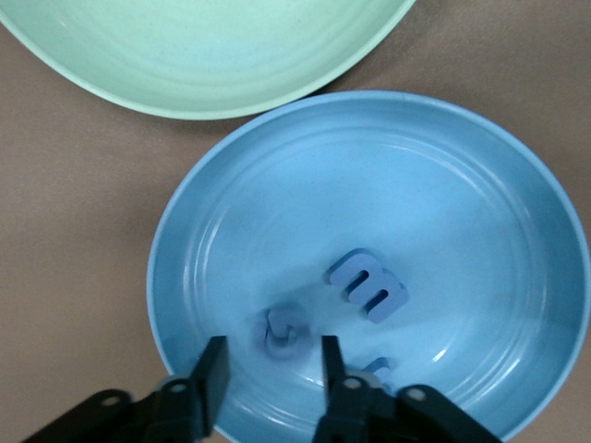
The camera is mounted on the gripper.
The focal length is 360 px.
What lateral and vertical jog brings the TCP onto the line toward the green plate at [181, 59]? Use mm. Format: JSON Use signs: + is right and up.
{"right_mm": -41, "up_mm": 133}
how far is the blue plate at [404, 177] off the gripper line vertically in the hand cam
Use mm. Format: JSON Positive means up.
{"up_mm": 80}
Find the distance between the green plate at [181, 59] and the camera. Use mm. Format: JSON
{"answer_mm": 158}
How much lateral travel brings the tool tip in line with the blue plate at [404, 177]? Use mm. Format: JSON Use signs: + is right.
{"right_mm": 61}
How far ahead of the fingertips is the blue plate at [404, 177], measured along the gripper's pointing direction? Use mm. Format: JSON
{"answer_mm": 11}
